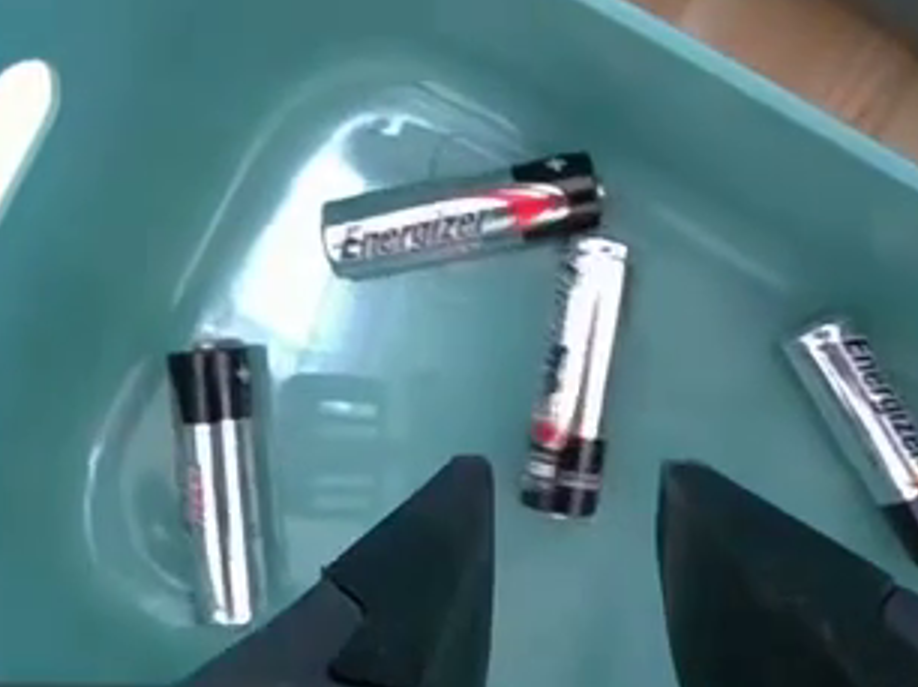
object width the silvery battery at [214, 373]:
1.3 centimetres
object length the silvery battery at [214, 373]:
5.1 centimetres
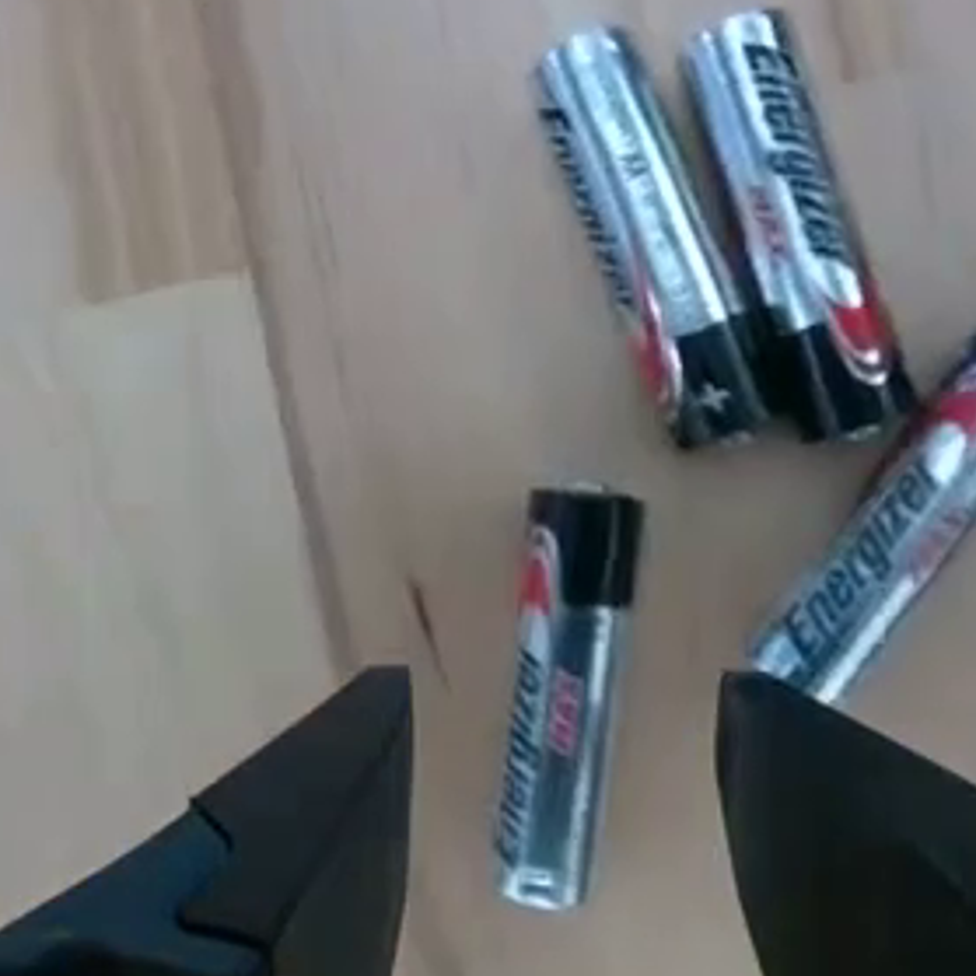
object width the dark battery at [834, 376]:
1.3 centimetres
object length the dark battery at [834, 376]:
5.0 centimetres
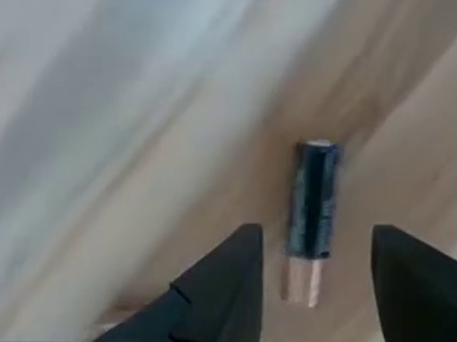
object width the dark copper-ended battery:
1.3 centimetres
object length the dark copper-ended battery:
5.2 centimetres
